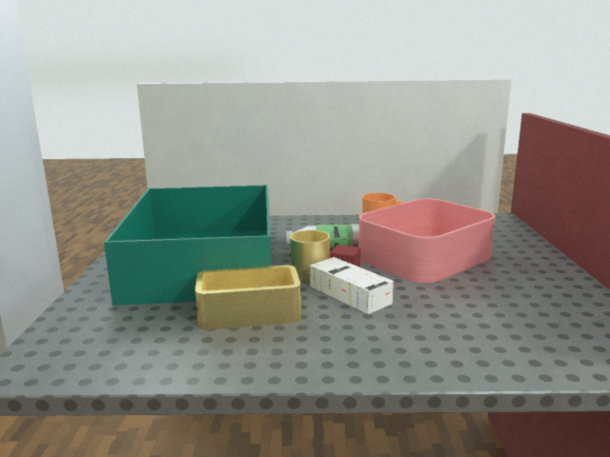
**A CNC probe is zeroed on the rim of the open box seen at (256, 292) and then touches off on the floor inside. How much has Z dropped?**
5.1 cm

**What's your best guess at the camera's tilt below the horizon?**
18 deg

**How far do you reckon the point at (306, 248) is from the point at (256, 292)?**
17.8 cm

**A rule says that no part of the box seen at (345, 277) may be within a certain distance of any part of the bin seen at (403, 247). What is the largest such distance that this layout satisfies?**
9.5 cm

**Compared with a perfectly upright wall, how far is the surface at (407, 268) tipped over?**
0 deg

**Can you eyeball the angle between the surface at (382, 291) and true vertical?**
1 deg

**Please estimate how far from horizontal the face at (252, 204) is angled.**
90 deg

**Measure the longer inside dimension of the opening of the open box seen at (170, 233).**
34.9 cm

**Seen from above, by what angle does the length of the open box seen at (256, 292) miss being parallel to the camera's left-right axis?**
8 deg

